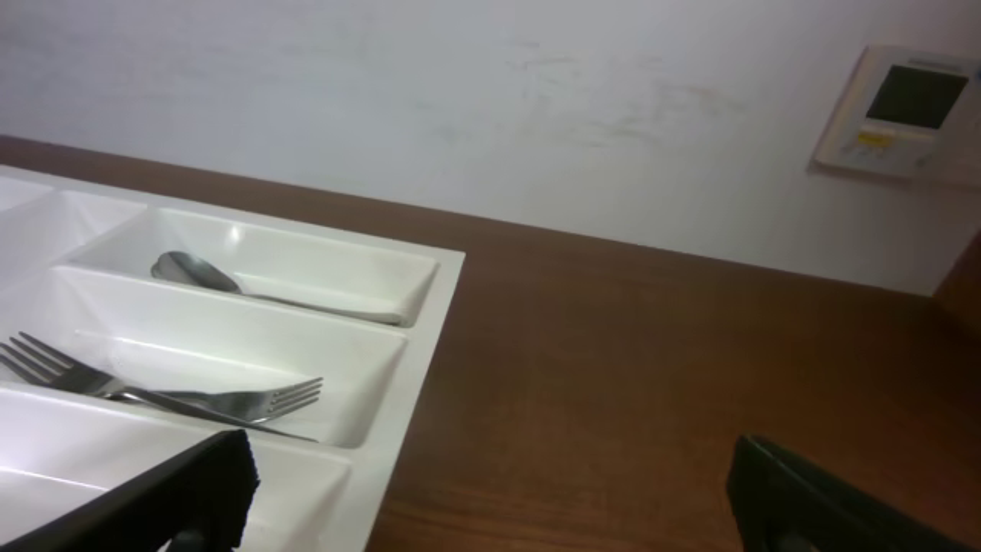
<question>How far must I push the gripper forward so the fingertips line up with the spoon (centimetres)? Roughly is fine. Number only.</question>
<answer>29</answer>
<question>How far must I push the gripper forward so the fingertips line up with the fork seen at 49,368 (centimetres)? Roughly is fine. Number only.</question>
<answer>17</answer>
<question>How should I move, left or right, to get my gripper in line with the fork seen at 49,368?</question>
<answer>left</answer>
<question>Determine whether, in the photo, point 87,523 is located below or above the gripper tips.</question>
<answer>below</answer>
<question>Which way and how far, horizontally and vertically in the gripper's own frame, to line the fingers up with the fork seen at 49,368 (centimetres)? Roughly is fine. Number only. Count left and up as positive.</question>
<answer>26, -10</answer>
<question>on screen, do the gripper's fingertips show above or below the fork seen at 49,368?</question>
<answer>below</answer>
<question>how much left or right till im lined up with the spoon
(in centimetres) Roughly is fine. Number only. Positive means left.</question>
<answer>24</answer>
